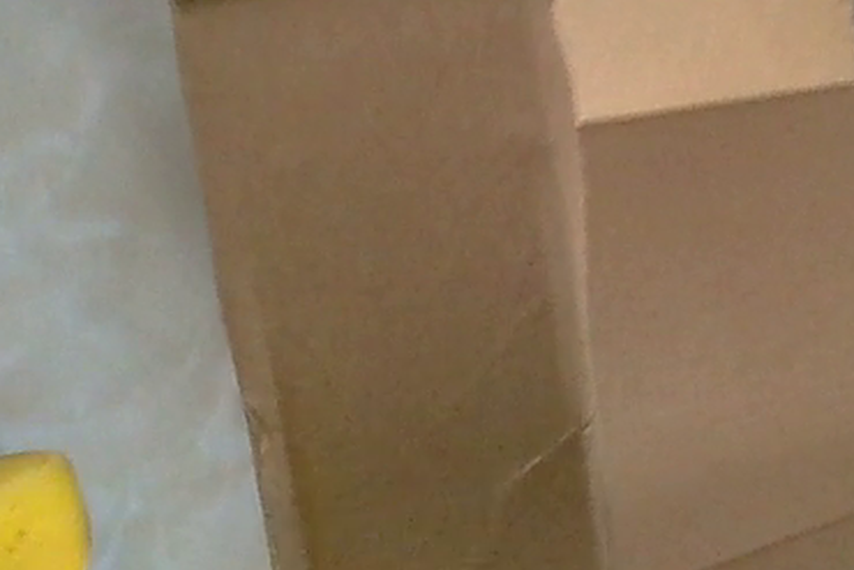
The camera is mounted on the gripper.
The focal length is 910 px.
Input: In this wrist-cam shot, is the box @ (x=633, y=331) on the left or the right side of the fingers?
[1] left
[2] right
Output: 2
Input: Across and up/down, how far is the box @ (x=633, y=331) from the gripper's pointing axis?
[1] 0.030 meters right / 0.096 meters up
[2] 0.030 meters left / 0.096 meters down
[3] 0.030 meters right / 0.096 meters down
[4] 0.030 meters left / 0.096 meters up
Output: 3
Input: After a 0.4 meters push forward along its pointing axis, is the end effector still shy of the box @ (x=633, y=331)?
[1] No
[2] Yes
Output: 1
